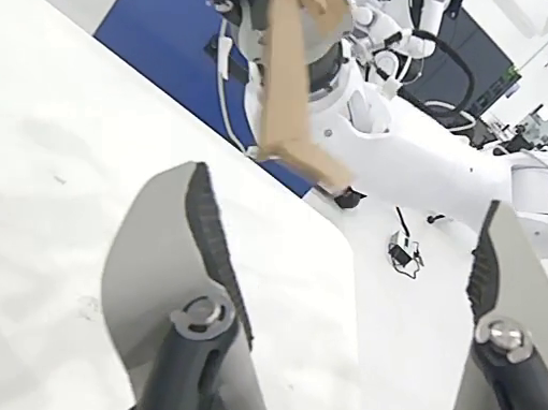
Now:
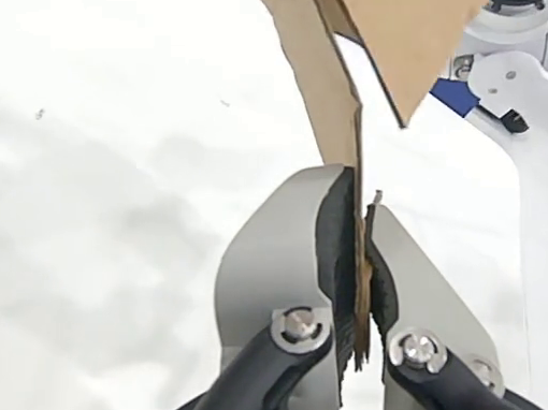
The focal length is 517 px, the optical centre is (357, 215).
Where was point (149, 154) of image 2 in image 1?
out of view
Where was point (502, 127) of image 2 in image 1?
[334, 203]
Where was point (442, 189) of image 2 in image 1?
[283, 263]
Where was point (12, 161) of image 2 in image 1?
out of view
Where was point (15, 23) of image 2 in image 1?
out of view
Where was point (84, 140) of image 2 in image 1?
out of view
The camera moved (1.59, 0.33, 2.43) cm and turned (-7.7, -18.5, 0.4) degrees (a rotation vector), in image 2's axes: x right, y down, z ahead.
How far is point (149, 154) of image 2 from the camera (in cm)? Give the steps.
Match in image 1: out of view, so can't triangulate
Depth ≈ 39.4 cm
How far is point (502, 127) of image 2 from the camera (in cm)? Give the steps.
Match in image 1: (334, 203)
Lens distortion: small
With the camera's turn undone = (334, 203) rotated by (7.7, 18.5, -0.4) degrees = (506, 130)
Parallax in x = 506 - 502 = 4 px, too small to triangulate
Depth ≈ 280.6 cm
